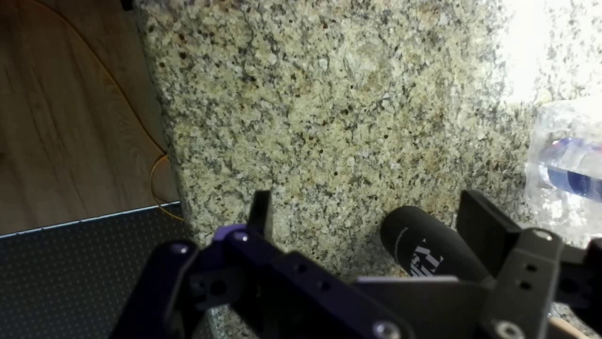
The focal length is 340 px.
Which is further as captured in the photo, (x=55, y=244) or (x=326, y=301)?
(x=55, y=244)

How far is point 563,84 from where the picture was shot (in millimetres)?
452

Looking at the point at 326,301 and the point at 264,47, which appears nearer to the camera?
the point at 326,301

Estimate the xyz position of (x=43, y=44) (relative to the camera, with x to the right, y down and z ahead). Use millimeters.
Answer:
(-771, -373, 1024)

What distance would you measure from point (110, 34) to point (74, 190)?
1.720 ft

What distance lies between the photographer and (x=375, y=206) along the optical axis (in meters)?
0.433

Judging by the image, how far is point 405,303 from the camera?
88 millimetres

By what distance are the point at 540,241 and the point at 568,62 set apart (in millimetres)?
455

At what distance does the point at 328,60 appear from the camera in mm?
374

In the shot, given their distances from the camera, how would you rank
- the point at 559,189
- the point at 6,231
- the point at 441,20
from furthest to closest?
the point at 6,231, the point at 559,189, the point at 441,20

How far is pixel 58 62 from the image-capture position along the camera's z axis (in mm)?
1045

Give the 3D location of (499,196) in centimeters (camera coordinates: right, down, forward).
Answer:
(27.0, 3.6, 47.5)

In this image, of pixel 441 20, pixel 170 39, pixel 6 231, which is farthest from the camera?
pixel 6 231

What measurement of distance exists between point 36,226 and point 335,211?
119.2 centimetres

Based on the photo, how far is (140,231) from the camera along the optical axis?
1.228 meters

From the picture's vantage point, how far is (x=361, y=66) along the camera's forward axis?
384mm

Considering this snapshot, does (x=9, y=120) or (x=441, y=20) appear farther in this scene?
(x=9, y=120)

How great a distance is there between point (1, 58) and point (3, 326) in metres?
0.906

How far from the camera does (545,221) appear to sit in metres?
0.506

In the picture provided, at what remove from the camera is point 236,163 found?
379 mm

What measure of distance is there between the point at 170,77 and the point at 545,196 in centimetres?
51.7

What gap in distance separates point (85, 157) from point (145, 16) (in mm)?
991

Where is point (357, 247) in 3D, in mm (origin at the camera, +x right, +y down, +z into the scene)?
(70, 100, 443)
